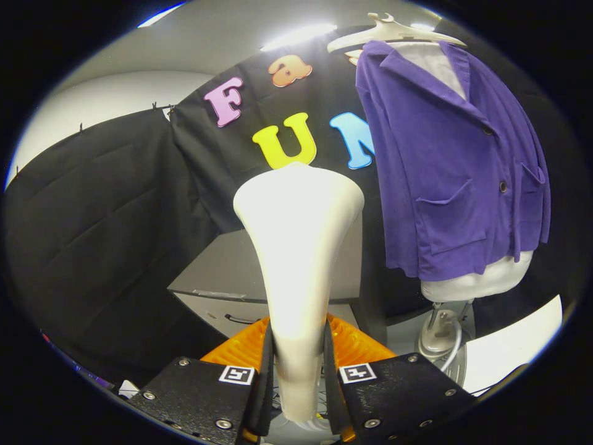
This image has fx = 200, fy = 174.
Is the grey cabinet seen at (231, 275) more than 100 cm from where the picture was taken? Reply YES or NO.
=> NO.
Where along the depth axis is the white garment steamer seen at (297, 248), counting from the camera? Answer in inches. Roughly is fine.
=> That's 5 in.
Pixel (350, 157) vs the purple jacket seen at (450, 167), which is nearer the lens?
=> The purple jacket seen at (450, 167).
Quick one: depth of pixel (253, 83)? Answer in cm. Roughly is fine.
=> The depth is 81 cm.
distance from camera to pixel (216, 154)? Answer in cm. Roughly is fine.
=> About 102 cm.
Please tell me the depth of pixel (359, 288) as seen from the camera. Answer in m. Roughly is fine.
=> About 0.25 m.
